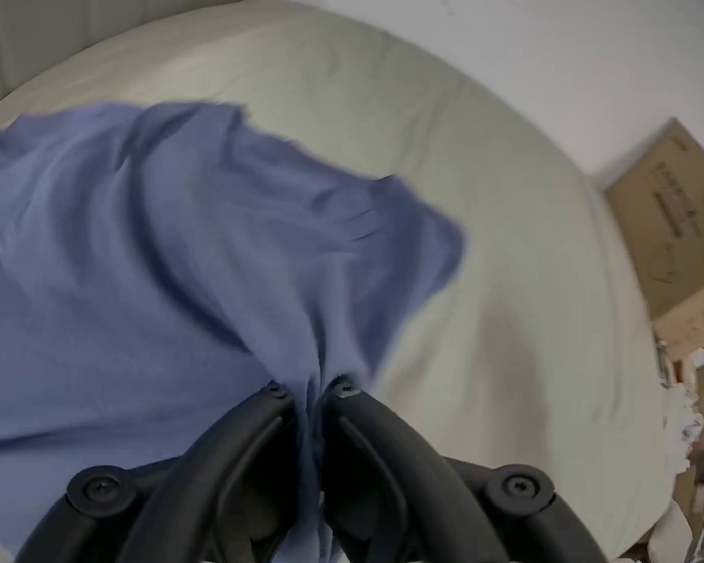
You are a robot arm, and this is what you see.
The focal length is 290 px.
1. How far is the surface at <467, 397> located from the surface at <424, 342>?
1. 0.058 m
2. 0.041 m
1
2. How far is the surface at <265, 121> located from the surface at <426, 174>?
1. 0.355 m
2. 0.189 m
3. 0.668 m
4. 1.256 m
2
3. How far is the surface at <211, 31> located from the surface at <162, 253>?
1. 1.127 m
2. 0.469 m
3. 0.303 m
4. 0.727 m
2
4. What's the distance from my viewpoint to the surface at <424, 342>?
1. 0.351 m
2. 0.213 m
2
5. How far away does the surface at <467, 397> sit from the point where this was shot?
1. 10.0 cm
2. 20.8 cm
2
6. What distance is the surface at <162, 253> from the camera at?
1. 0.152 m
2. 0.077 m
1
